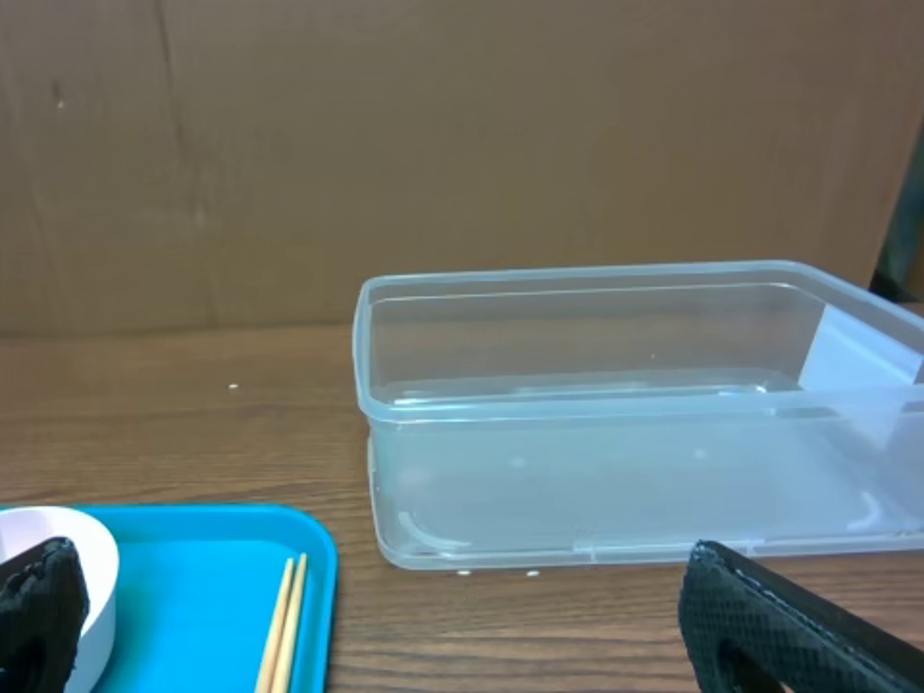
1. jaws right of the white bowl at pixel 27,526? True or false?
True
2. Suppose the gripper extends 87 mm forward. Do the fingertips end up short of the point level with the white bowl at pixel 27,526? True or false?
True
